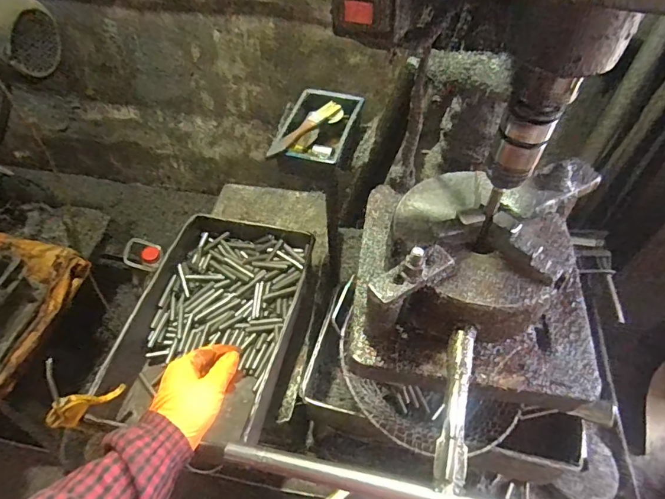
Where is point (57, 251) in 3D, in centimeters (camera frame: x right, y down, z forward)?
(-72.8, 0.6, 117.2)

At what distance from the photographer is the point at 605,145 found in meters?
1.225

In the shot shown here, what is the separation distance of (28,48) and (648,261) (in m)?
1.519

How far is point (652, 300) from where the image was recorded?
4.030ft

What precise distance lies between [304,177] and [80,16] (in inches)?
37.36

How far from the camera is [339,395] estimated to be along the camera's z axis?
35.77 inches

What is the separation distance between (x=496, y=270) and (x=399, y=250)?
103 millimetres

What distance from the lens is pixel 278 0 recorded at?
4.077 feet

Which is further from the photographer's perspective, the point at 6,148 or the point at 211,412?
the point at 6,148

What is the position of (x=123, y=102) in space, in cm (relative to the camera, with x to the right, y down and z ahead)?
(-80.3, -56.3, 170.3)

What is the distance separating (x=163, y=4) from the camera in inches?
52.23

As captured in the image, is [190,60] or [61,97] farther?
[61,97]

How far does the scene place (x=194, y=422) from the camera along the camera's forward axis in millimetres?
476

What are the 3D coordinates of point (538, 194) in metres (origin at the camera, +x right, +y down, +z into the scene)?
(0.236, -0.063, 0.520)

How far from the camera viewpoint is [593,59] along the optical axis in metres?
0.306

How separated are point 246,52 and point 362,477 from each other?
1.328 metres

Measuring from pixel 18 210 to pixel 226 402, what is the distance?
2.987 ft

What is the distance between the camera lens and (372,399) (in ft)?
2.704

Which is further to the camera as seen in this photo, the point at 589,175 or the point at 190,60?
the point at 190,60

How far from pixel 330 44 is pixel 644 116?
0.854m

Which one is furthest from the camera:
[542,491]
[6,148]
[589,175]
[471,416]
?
[6,148]

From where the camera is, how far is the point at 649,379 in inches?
54.21

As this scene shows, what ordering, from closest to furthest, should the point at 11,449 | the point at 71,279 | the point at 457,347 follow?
the point at 457,347 < the point at 71,279 < the point at 11,449
